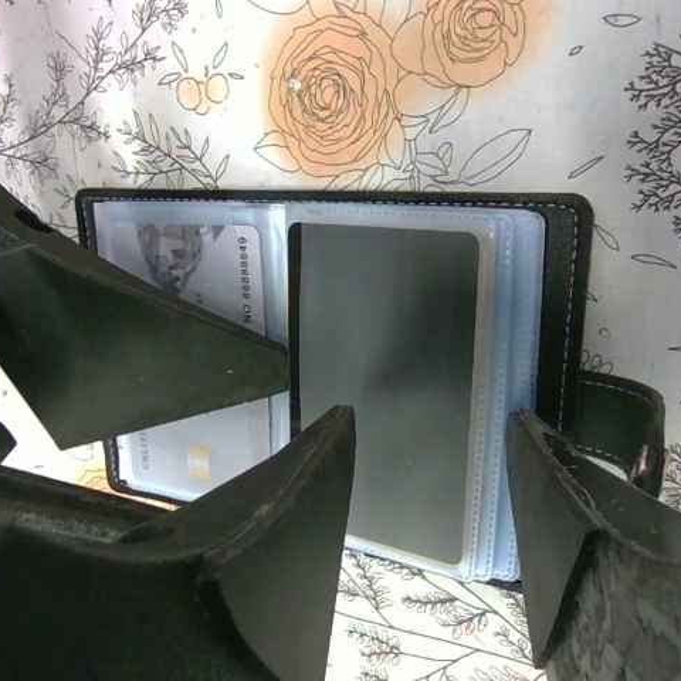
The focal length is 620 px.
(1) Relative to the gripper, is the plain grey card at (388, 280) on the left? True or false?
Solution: true
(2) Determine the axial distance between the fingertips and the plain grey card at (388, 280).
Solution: 0.031 m
